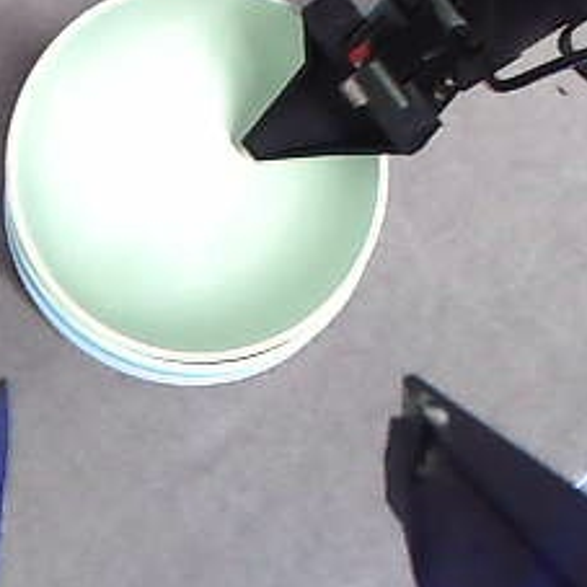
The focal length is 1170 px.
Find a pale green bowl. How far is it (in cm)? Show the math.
Location: (179, 246)
Opposite edges: (89, 13), (282, 343)
Apparent size = √((282 - 89)² + (343 - 13)²) = 382 px
Physical size ≈ 13.6 cm
Depth = focal length · physical size / apparent size = 1170 · 13.6 / 382 = 41.7 cm
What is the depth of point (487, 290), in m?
0.522
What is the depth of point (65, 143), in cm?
42.9
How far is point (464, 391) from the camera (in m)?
0.502
